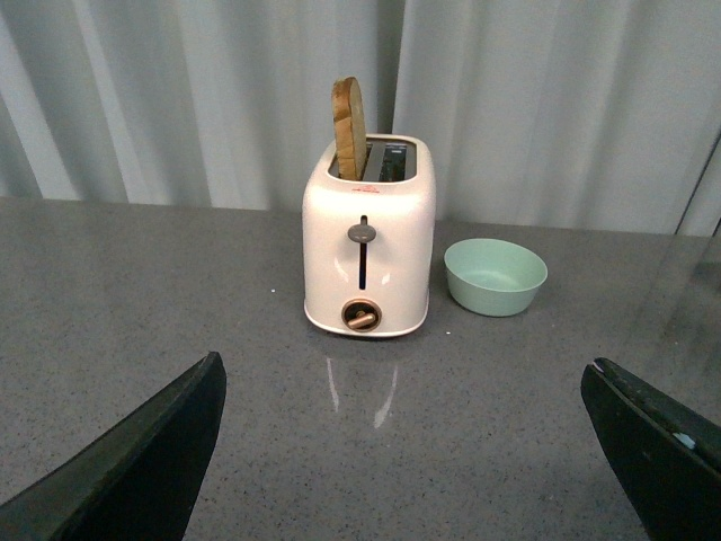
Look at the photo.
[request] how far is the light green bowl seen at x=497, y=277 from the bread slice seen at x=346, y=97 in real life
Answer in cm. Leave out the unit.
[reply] 29.8
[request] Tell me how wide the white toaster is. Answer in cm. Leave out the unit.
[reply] 12.0
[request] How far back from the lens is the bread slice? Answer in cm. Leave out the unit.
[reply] 42.8
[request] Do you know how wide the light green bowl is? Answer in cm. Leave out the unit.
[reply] 11.3
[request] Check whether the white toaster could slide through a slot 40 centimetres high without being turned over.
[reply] yes
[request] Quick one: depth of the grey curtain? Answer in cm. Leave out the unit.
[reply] 63.3
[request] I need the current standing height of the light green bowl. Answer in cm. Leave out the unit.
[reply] 4.6
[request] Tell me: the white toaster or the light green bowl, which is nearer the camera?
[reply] white toaster
